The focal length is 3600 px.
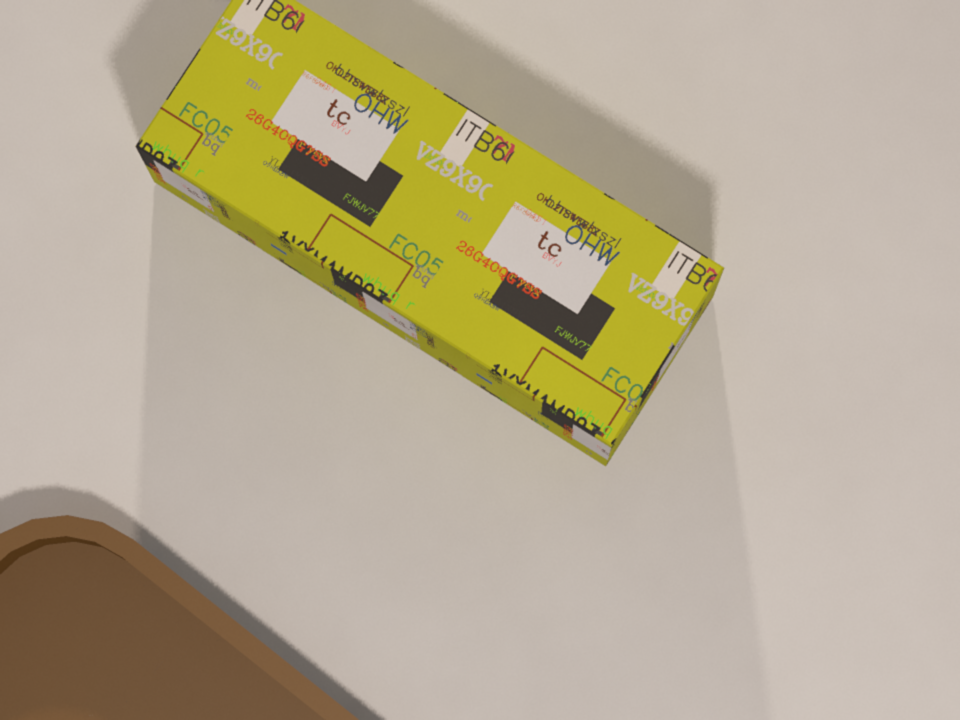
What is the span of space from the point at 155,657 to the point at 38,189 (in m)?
0.178

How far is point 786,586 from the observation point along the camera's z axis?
130.7cm

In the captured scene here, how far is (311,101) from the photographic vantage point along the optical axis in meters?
1.259

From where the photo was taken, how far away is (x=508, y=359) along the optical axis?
1.247 m

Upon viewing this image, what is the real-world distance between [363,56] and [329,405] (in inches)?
5.33

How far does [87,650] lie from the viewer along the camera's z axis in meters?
1.302

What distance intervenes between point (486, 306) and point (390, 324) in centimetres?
6.1

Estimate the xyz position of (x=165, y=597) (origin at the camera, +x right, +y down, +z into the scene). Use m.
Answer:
(-0.114, 0.086, 1.305)

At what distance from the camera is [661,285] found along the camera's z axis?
125.0 cm

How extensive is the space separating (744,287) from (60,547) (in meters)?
0.267

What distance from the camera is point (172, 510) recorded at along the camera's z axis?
1.312 m

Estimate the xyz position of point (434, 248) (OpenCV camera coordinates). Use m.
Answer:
(-0.016, -0.039, 1.252)

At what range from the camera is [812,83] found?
1.331 meters

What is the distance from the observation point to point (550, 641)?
4.281 ft

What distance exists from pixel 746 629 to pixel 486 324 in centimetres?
15.5

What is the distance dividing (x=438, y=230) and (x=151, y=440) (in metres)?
0.143

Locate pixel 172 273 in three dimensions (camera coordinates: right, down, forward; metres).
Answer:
(-0.113, -0.032, 1.323)

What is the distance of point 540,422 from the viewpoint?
1.305 m
